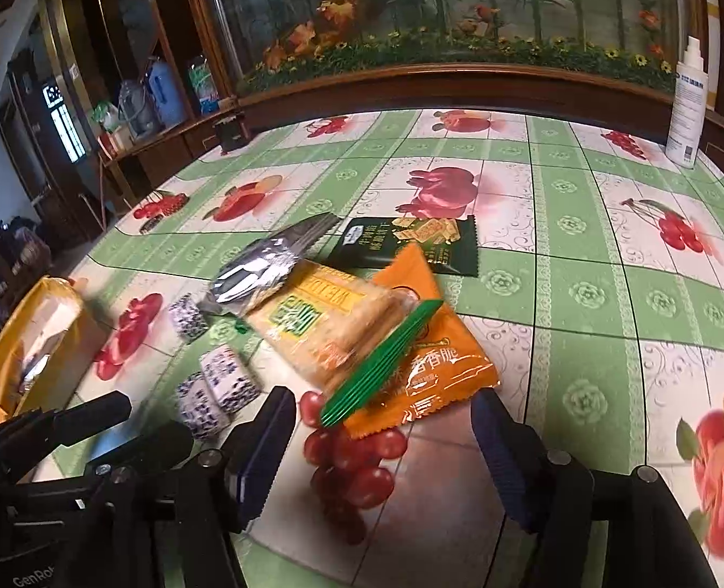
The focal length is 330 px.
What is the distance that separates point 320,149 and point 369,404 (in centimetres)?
34.3

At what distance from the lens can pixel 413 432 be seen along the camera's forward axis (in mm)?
128

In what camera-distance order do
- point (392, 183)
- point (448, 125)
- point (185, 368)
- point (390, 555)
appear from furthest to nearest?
point (448, 125)
point (392, 183)
point (185, 368)
point (390, 555)

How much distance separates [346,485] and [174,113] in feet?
5.635

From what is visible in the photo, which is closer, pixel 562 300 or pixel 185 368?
pixel 562 300

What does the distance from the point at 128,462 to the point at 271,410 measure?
0.064 meters

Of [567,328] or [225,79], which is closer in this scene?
[567,328]

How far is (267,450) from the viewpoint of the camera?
0.275 feet

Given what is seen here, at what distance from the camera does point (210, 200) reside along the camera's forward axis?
353mm

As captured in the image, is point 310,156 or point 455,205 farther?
point 310,156

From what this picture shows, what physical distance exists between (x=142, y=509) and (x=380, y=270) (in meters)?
0.165

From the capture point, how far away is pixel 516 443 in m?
0.078

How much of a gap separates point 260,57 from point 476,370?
1440mm

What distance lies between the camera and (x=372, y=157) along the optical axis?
32.8 cm

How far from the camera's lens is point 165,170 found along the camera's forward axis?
1.331 m

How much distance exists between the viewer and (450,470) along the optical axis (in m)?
0.112

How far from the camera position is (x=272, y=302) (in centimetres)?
16.3

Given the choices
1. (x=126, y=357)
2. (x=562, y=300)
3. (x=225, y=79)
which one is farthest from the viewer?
(x=225, y=79)

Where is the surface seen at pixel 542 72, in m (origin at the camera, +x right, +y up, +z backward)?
(0.532, 0.681, -0.727)

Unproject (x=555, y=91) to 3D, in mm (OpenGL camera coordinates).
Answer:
(585, 637, -755)

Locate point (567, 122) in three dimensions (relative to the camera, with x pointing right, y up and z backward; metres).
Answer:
(0.263, 0.229, -0.330)

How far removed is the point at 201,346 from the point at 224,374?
5.0 cm

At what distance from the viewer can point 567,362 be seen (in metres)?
0.131
